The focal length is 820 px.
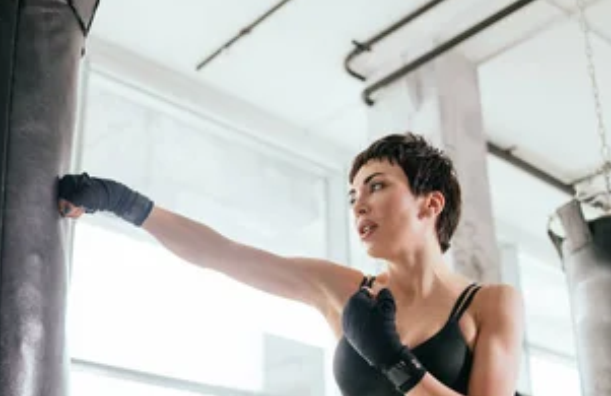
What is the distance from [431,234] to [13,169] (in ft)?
3.57

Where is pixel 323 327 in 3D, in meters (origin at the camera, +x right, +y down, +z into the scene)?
(0.12, 0.87, 5.49)

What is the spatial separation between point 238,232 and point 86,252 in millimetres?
1264

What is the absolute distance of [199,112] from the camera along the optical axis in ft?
17.2

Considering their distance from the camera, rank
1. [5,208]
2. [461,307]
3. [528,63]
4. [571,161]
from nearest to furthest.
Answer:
1. [5,208]
2. [461,307]
3. [528,63]
4. [571,161]

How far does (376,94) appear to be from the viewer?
16.3ft

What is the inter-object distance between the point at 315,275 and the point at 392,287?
198 mm

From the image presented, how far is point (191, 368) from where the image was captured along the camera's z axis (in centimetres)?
452

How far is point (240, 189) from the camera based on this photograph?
544 centimetres

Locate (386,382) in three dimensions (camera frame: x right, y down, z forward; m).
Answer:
(0.17, 0.40, 1.77)

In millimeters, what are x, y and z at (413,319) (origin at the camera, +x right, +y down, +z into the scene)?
(249, 285, 1937)

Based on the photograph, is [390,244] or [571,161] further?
[571,161]

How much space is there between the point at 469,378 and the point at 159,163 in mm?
3492

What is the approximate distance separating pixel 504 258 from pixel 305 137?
2.37 meters

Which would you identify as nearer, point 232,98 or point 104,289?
point 104,289

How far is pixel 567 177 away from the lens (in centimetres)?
658

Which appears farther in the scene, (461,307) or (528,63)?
(528,63)

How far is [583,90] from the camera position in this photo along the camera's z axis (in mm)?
5452

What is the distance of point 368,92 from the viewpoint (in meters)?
4.99

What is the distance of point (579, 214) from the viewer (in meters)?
3.54

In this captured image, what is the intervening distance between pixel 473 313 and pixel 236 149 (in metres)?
3.80

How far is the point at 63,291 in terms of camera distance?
1.47m

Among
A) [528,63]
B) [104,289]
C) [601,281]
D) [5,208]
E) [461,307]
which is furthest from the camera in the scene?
[528,63]
